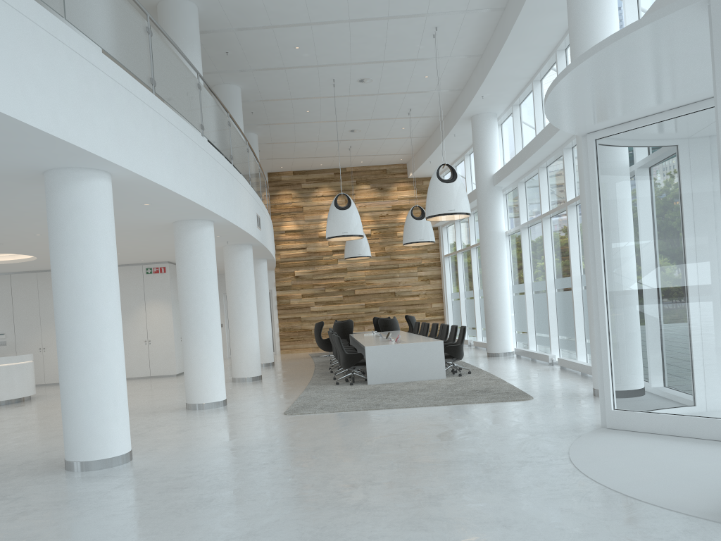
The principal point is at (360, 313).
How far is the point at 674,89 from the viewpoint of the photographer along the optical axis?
17.5ft

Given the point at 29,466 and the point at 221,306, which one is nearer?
the point at 29,466

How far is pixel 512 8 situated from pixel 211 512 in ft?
32.4

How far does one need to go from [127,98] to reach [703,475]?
6518mm

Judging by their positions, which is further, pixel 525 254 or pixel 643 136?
pixel 525 254

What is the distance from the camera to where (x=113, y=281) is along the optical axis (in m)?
6.62

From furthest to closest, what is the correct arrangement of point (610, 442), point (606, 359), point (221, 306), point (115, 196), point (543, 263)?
point (221, 306), point (543, 263), point (115, 196), point (606, 359), point (610, 442)

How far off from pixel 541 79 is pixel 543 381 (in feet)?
22.2

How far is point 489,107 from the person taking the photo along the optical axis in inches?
602

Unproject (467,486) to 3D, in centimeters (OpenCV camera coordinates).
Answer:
(85, 136, 491)

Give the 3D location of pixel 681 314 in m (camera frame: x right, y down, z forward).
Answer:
(3.08, 0.01, 5.97)

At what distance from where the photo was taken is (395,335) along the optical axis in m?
15.4

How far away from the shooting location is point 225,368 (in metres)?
18.2

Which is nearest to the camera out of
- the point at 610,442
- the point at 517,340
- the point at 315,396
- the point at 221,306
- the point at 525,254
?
the point at 610,442

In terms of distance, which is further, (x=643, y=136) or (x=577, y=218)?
(x=577, y=218)

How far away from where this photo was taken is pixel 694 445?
565cm

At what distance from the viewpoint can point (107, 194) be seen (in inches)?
260

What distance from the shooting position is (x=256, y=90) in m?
14.5

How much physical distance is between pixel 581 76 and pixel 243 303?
1029cm

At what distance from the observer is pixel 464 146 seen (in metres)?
19.0

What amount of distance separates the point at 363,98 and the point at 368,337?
19.6 feet

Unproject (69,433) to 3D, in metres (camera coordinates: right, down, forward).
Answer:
(-2.99, 1.23, 6.41)

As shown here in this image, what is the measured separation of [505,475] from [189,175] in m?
5.85
